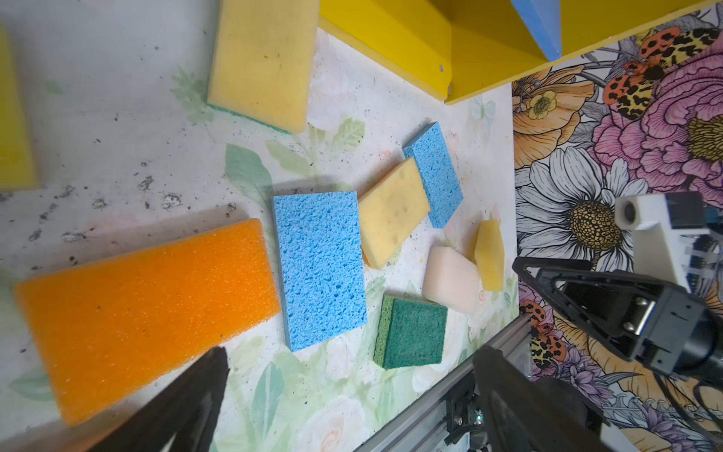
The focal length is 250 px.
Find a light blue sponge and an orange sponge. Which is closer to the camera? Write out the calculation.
Light blue sponge: at (317, 220), depth ≈ 22.0 cm
Orange sponge: at (124, 316), depth ≈ 13.6 cm
Comparison: 13.6 < 22.0
Closer to the camera: orange sponge
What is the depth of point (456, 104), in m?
0.424
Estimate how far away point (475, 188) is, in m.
0.461
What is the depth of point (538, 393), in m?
0.070
